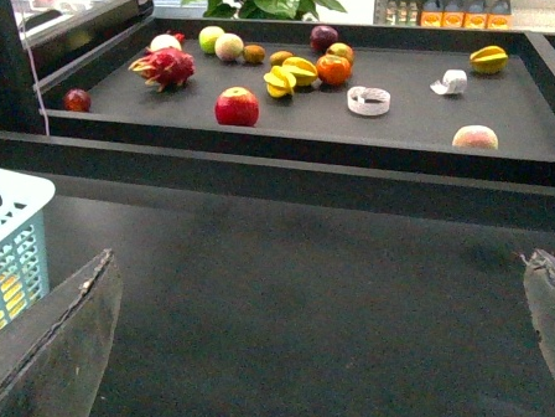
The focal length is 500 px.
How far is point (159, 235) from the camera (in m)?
0.77
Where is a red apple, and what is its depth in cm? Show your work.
Location: (237, 108)
Edges: (214, 106), (258, 106)
Size in pixels = 258 - 214 = 44 px
Actual size ≈ 9.3 cm
Distance from the camera = focal length * actual size / size in pixels = 500 * 9.3 / 44 = 105.7 cm
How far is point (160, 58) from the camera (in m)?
1.25
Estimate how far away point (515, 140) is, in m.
1.03
